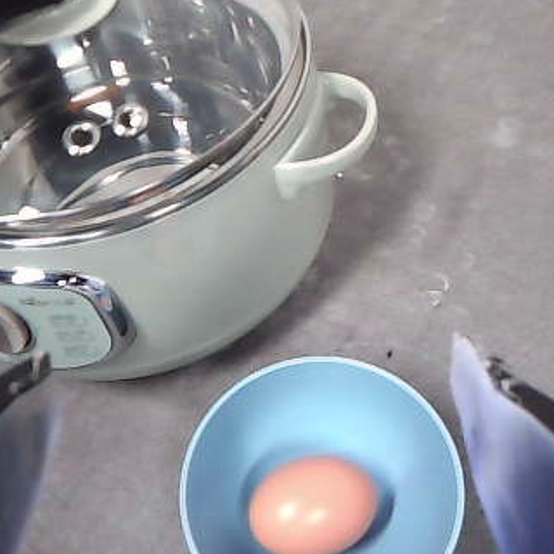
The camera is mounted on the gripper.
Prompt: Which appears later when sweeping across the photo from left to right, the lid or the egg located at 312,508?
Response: the egg

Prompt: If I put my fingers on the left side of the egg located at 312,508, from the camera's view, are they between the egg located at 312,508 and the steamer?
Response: yes

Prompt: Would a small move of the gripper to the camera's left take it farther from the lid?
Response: no

